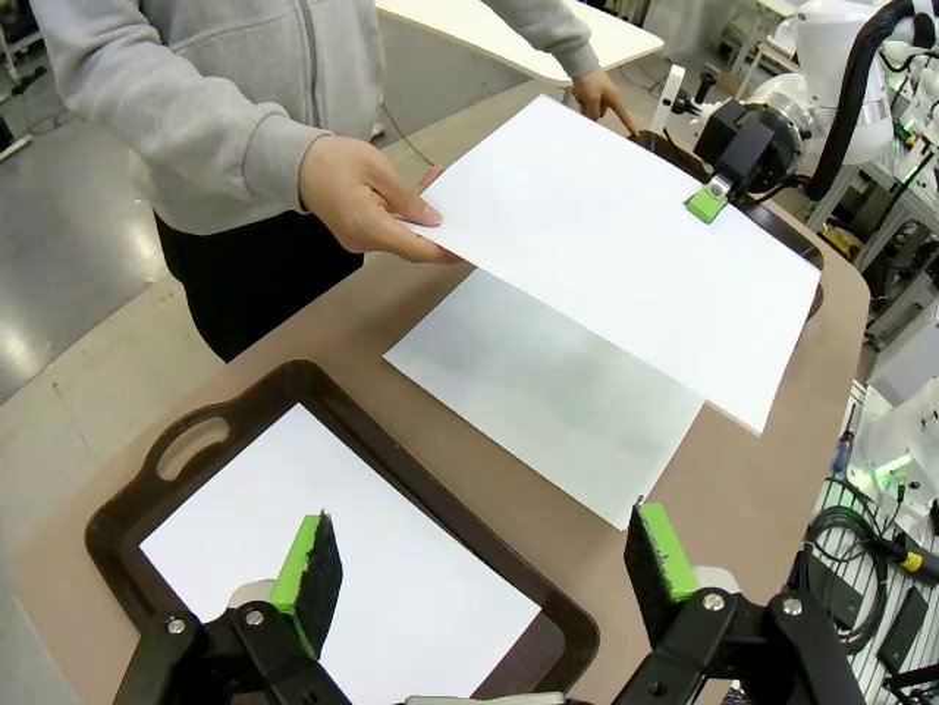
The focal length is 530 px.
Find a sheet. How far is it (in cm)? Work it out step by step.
Location: (597, 422)
Endpoints: (433, 311), (664, 466)
Size in the image = √((664 − 433)² + (466 − 311)²) = 278 px
Actual size ≈ 30.1 cm
Depth = focal length × actual size ÷ size in the image = 530 × 30.1 ÷ 278 = 57.4 cm
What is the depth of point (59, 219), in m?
1.680
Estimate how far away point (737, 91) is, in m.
3.177
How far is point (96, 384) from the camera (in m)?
1.351
